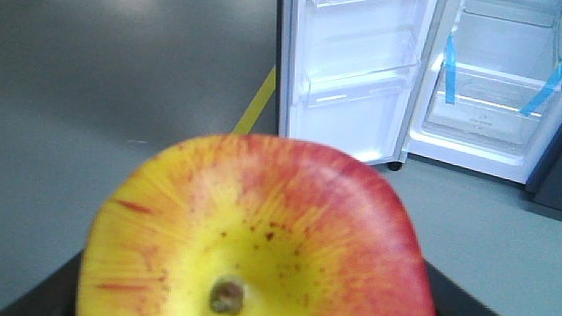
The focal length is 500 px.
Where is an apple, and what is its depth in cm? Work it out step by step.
Pixel: (252, 279)
Opposite edges: (81, 272), (425, 272)
Span in the image = 425 - 81 = 344 px
True span ≈ 6.0 cm
Depth = focal length · true span / span in the image = 500 · 6.0 / 344 = 8.7 cm
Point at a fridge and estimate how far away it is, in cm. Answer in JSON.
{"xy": [428, 35], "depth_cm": 119.1}
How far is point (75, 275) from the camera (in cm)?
9.2
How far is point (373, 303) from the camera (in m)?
0.084
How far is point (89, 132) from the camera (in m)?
1.763
